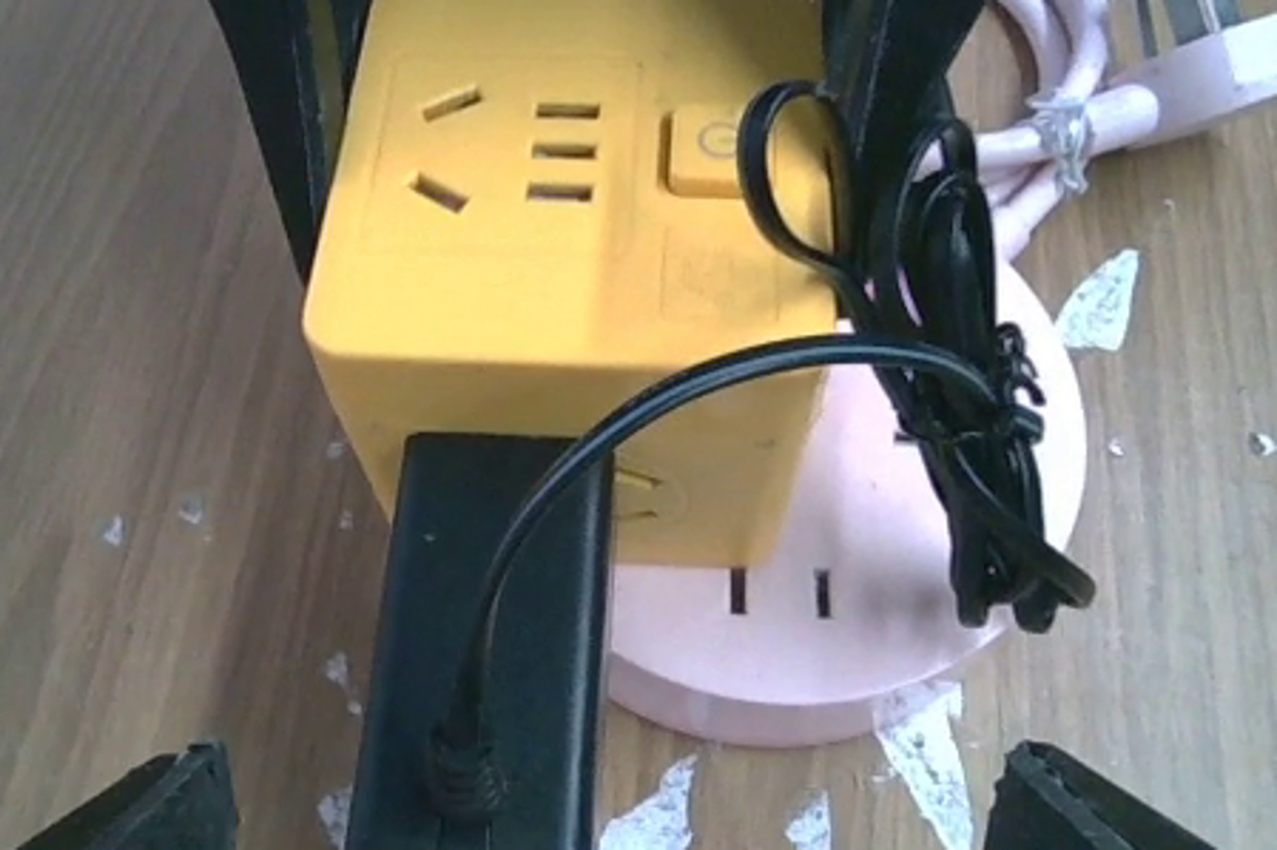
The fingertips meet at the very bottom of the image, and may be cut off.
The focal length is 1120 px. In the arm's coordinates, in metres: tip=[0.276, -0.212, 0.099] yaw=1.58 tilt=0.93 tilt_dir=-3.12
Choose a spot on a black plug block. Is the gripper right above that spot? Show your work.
Black plug block: at (465, 481)
Going straight down, the gripper lands at: (609, 847)
Gap right in the image ≈ -0.016 m
Gap up in the image ≈ 0.040 m
Image right, in the arm's axes = (cos(yaw), sin(yaw)) = (cos(1.58), sin(1.58)) = (-0.009, 1.000)
Image up, in the arm's axes = (-sin(yaw), cos(yaw)) = (-1.000, -0.009)
Move = gap right * image right + gap up * image up = -0.016 * (-0.009, 1.000) + 0.040 * (-1.000, -0.009) = (-0.040, -0.016) m
New position = tip + move = (0.276, -0.212) + (-0.040, -0.016) = (0.236, -0.228) m
Length of the move = sqrt((-0.040)^2 + (-0.016)^2) = 0.043 m
Lined up (within 0.02 m)? 0.043 >= 0.02, so no
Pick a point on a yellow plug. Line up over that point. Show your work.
Yellow plug: at (538, 240)
Going straight down, the gripper lands at: (609, 847)
Gap right in the image ≈ -0.006 m
Gap up in the image ≈ 0.063 m
Image right, in the arm's axes = (cos(yaw), sin(yaw)) = (cos(1.58), sin(1.58)) = (-0.009, 1.000)
Image up, in the arm's axes = (-sin(yaw), cos(yaw)) = (-1.000, -0.009)
Move = gap right * image right + gap up * image up = -0.006 * (-0.009, 1.000) + 0.063 * (-1.000, -0.009) = (-0.063, -0.007) m
New position = tip + move = (0.276, -0.212) + (-0.063, -0.007) = (0.213, -0.219) m
Length of the move = sqrt((-0.063)^2 + (-0.007)^2) = 0.063 m
Lined up to begin with (within 0.02 m)? 0.063 >= 0.02, so no
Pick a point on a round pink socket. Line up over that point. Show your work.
Round pink socket: at (843, 621)
Going straight down, the gripper lands at: (609, 847)
Gap right in the image ≈ 0.034 m
Gap up in the image ≈ 0.037 m
Image right, in the arm's axes = (cos(yaw), sin(yaw)) = (cos(1.58), sin(1.58)) = (-0.009, 1.000)
Image up, in the arm's axes = (-sin(yaw), cos(yaw)) = (-1.000, -0.009)
Move = gap right * image right + gap up * image up = 0.034 * (-0.009, 1.000) + 0.037 * (-1.000, -0.009) = (-0.037, 0.034) m
New position = tip + move = (0.276, -0.212) + (-0.037, 0.034) = (0.239, -0.178) m
Length of the move = sqrt((-0.037)^2 + 0.034^2) = 0.050 m
Lined up to begin with (within 0.02 m)? 0.050 >= 0.02, so no
